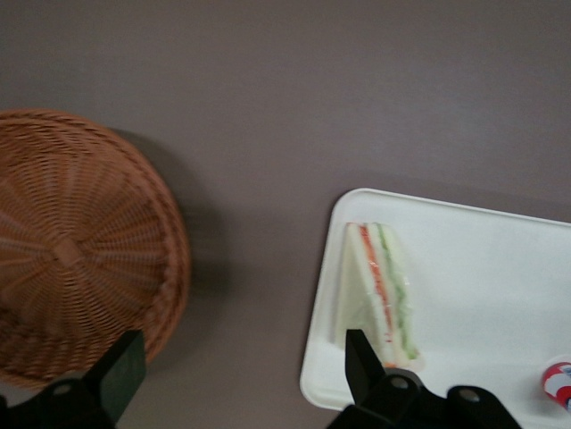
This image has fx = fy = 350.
The spot at 113,139 closer than the spot at 440,328? Yes.
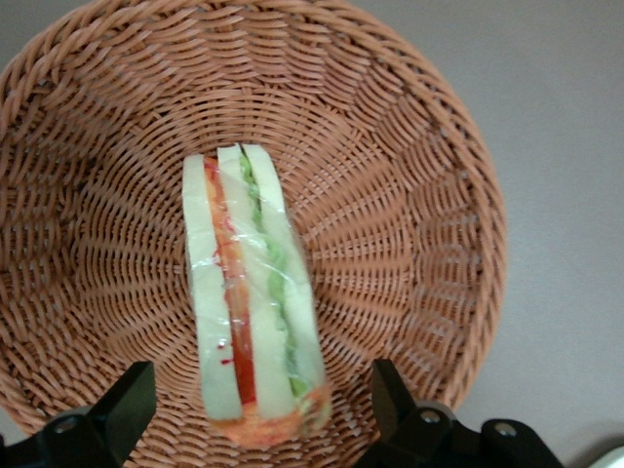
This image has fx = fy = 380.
The sandwich at 252,322 closer than the basket at 410,195? Yes.
